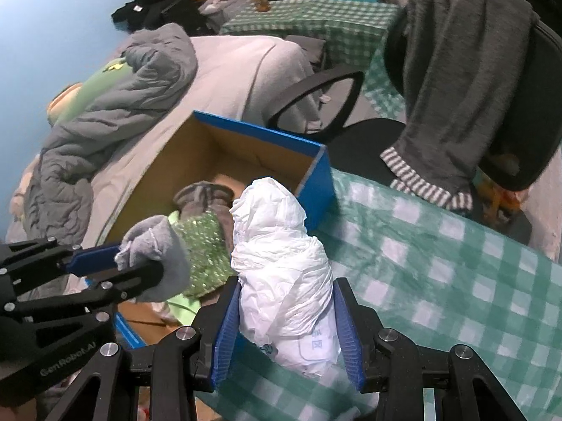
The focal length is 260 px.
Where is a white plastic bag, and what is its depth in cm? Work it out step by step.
Location: (282, 266)
Edges: (239, 279), (330, 267)
Size in pixels = sqrt((330 - 239)^2 + (279 - 267)^2) = 92 px
Physical size: about 3.8 cm
Depth = focal length * physical size / size in pixels = 260 * 3.8 / 92 = 10.7 cm
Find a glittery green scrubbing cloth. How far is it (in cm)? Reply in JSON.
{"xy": [200, 233], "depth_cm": 32.6}
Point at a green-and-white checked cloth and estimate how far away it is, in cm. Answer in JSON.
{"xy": [442, 279], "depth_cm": 27.8}
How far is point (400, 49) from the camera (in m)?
0.459
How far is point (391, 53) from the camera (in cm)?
47.9
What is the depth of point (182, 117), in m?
0.924
